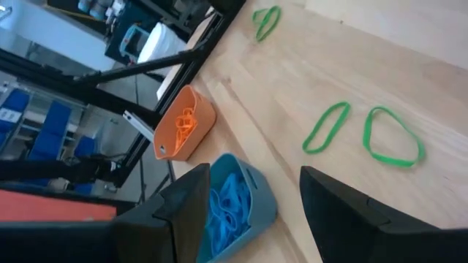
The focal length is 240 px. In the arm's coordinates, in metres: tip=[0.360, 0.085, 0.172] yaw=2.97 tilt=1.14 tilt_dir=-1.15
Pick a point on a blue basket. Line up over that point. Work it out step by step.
Blue basket: at (228, 164)
Going straight down, the gripper lands at: (400, 213)
Offset right in the picture: about -0.170 m
Offset up in the picture: about 0.081 m
Picture right, in the arm's axes = (cos(yaw), sin(yaw)) = (cos(2.97), sin(2.97)) = (-0.985, 0.171)
Picture up, in the arm's axes = (-sin(yaw), cos(yaw)) = (-0.171, -0.985)
Move = offset right * picture right + offset up * picture up = -0.170 * (-0.985, 0.171) + 0.081 * (-0.171, -0.985) = (0.154, -0.109) m
Target = tip + move = (0.360, 0.085) + (0.154, -0.109) = (0.514, -0.024) m
Length of the move = sqrt(0.154^2 + (-0.109)^2) = 0.189 m
Lined up before the move (within 0.02 m)? 0.189 >= 0.02, so no
